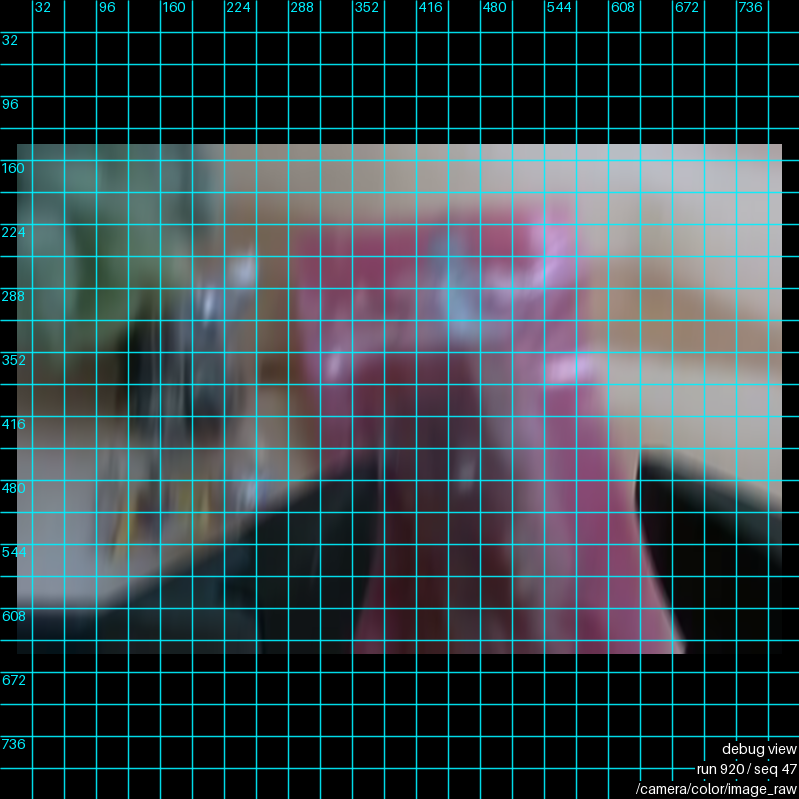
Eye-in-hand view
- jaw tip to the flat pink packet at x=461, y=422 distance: 21 mm
